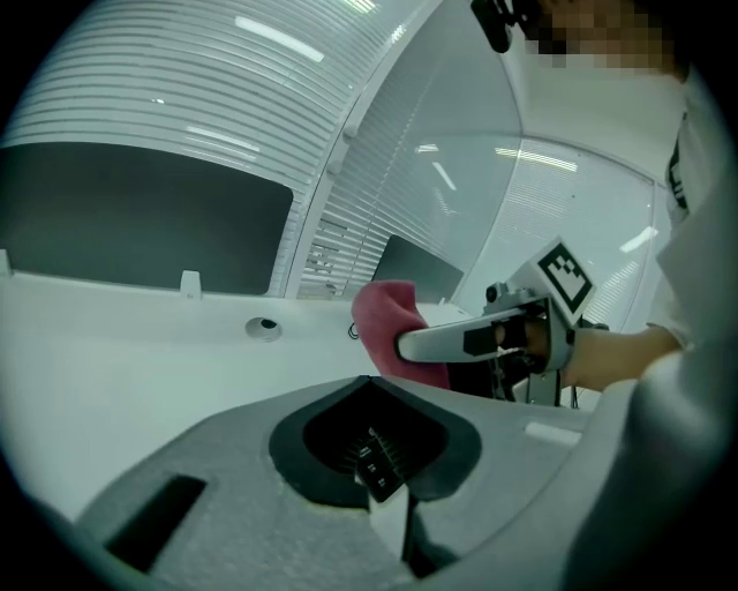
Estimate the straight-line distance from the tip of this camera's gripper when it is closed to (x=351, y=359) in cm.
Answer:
23.0

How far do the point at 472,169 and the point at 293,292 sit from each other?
959 mm

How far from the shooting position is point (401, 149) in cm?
43.4

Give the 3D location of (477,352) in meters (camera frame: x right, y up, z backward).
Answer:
(0.081, -0.045, -0.113)

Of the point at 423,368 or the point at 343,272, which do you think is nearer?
the point at 423,368

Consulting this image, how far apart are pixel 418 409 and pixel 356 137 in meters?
0.519

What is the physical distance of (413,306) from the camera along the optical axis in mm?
171

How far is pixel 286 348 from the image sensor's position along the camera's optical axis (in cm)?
28.0

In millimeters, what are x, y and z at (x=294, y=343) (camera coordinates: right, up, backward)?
(-136, -94, -299)

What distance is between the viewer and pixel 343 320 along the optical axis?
44.6cm

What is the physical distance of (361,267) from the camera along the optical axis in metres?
0.553

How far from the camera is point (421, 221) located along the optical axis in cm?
62.9

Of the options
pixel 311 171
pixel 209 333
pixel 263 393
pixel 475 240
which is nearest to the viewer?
pixel 263 393

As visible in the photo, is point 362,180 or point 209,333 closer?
point 209,333

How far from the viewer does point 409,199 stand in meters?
0.545

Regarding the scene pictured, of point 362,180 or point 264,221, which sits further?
point 362,180

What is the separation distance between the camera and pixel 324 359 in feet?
0.968

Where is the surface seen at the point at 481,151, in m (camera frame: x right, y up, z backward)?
(0.583, 0.728, -0.660)

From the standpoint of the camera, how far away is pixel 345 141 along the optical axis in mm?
315

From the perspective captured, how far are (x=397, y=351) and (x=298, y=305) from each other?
1.135 ft

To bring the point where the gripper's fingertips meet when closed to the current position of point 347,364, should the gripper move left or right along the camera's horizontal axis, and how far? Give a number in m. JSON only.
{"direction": "left", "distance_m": 0.047}

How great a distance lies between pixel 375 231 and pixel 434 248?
37.2 centimetres

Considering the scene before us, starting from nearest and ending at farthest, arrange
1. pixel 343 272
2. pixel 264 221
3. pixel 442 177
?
1. pixel 264 221
2. pixel 343 272
3. pixel 442 177

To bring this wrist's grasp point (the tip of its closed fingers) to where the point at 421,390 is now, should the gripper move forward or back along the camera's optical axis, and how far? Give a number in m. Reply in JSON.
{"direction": "back", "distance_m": 0.026}

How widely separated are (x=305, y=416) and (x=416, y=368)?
0.105 m

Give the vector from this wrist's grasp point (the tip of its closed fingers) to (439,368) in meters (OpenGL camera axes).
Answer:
(0.055, -0.015, -0.032)

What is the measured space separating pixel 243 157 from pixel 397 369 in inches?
17.04
